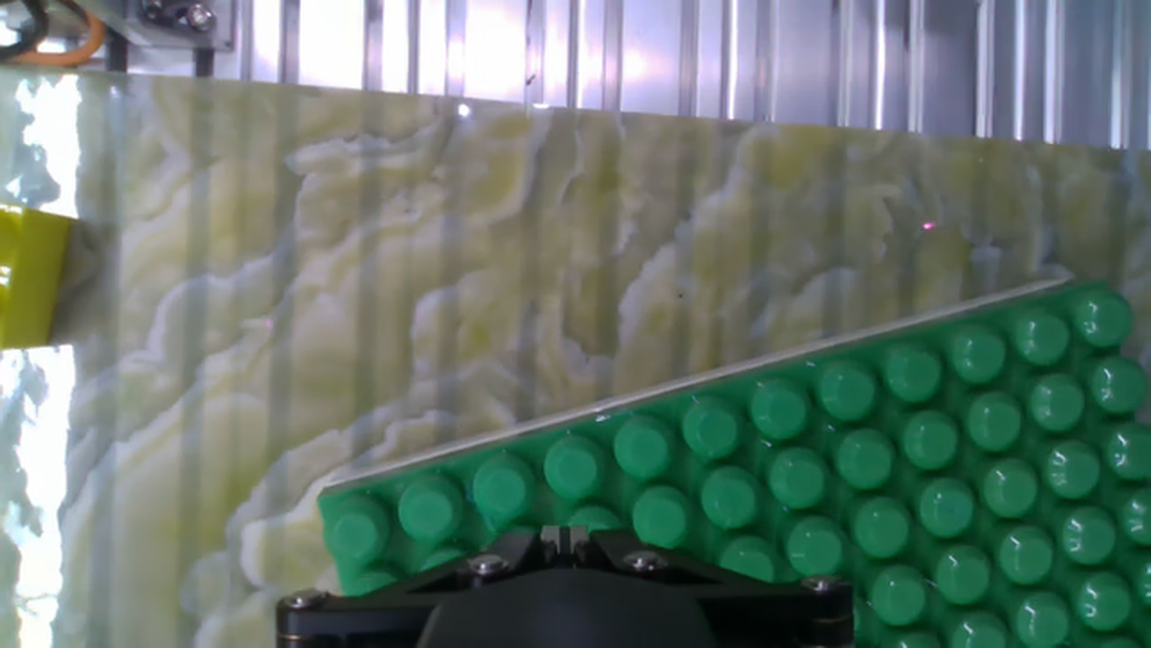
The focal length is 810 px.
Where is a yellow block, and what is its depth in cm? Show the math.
Pixel: (33, 231)
Opposite edges: (36, 211), (36, 344)
Apparent size = 344 - 211 = 133 px
True size: about 6.2 cm
Distance = focal length * true size / apparent size = 810 * 6.2 / 133 = 37.8 cm
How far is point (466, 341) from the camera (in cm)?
40.6
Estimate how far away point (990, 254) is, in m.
0.437
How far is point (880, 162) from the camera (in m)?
0.430
